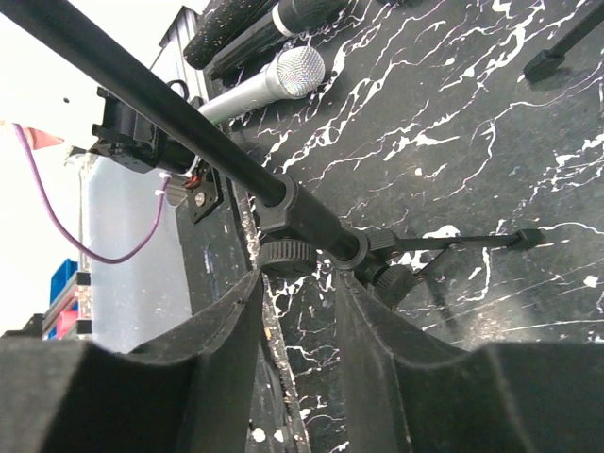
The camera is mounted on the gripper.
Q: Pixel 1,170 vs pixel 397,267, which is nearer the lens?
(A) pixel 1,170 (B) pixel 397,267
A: B
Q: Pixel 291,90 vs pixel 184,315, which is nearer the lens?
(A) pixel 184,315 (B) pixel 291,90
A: B
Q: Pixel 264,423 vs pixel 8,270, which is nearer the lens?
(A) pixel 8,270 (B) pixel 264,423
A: B
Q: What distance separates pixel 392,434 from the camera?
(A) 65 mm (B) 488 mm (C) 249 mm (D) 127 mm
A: A
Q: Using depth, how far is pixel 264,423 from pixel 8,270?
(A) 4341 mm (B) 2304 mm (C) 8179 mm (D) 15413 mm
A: B
